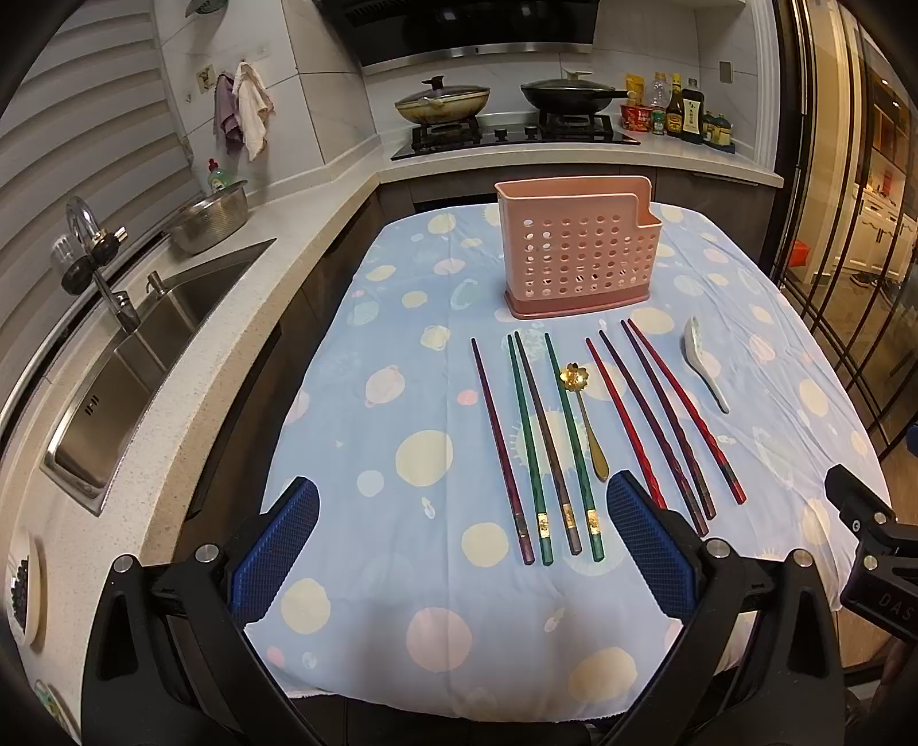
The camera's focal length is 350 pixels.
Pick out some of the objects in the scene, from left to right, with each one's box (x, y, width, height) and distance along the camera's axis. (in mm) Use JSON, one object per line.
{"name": "black gas stove", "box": [392, 112, 248, 48], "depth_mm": 981}
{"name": "metal pot", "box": [395, 75, 95, 50], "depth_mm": 843}
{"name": "dark brown chopstick", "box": [471, 338, 64, 227], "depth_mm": 231}
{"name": "pink plastic basket", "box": [495, 176, 167, 142], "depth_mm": 335}
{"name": "green chopstick", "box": [507, 335, 46, 231], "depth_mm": 234}
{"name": "dark brown chopstick", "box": [515, 332, 67, 223], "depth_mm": 223}
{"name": "metal pot", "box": [520, 71, 108, 44], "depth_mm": 803}
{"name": "green chopstick", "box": [544, 333, 61, 229], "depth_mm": 234}
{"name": "gold flower spoon", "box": [560, 363, 49, 120], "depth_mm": 321}
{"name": "dark brown chopstick", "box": [600, 330, 109, 207], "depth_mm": 223}
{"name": "dark brown chopstick", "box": [621, 320, 95, 200], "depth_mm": 234}
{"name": "sauce bottle", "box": [666, 73, 18, 64], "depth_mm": 871}
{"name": "white ceramic spoon", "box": [682, 316, 47, 98], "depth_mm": 325}

